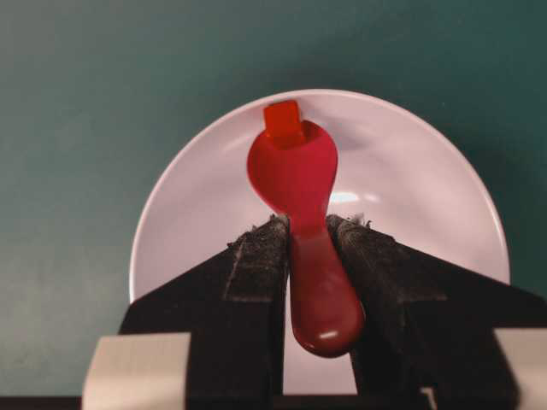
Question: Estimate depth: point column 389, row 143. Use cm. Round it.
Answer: 25 centimeters.

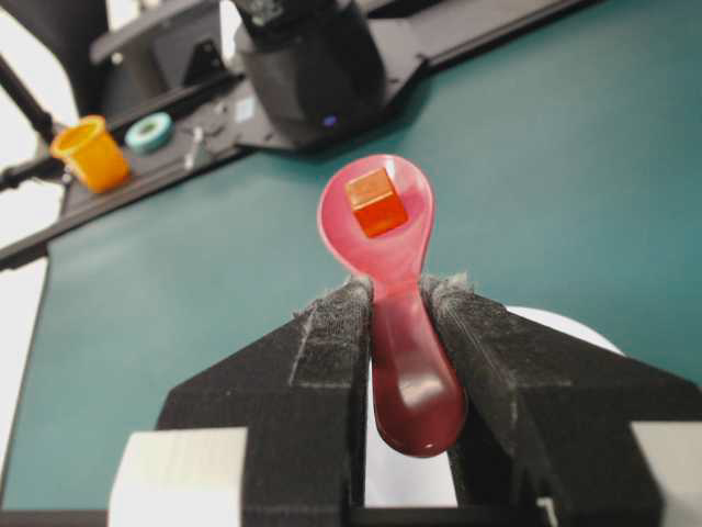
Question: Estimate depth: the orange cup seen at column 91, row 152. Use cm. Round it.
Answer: 74 centimeters.

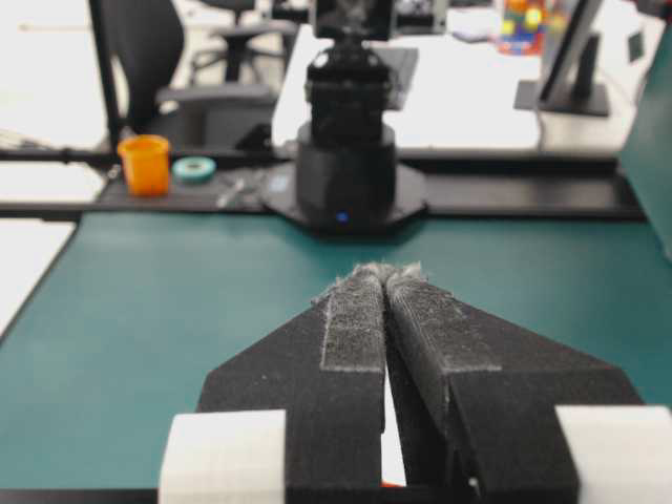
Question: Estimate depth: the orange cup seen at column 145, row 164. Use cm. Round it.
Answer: 86 centimeters.

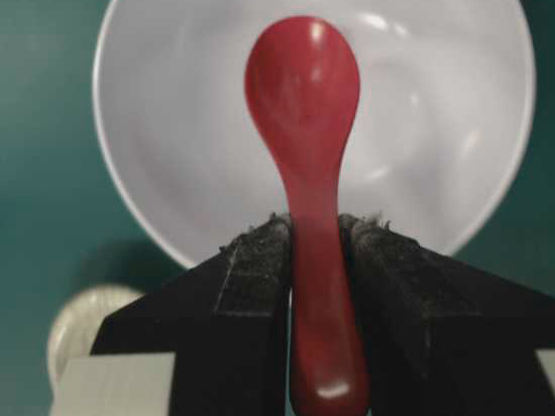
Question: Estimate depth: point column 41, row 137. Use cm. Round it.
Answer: 32 centimeters.

